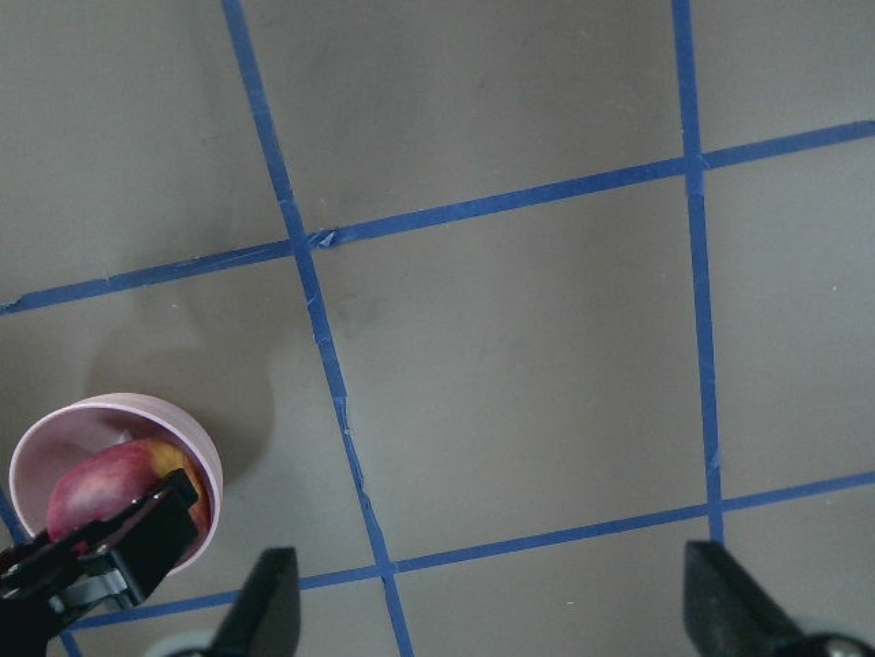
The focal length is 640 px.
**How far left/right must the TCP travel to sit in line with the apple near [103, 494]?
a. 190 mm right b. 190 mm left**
b

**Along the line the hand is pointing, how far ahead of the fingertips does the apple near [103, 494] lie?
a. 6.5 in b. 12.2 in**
a

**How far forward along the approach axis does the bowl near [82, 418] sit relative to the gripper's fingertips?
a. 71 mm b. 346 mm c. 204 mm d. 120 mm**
c

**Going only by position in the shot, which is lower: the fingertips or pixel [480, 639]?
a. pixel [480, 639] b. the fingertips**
a

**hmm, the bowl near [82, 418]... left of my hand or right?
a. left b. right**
a

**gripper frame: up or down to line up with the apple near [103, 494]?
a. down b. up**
a

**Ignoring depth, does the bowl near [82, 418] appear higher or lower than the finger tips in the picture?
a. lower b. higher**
b

